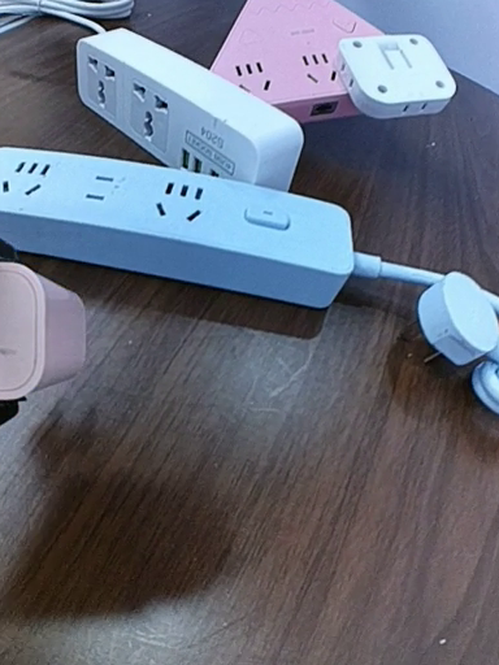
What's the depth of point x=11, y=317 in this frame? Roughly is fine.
3 inches.
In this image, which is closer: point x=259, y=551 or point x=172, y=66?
Point x=259, y=551.
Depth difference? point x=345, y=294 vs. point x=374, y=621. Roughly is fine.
3 inches.
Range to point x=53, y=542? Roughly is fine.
5 inches.
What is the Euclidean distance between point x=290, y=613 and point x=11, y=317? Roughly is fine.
5 inches.
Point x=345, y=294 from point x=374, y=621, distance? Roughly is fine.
6 inches.
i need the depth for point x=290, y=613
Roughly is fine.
5 inches.
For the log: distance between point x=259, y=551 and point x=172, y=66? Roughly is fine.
9 inches.
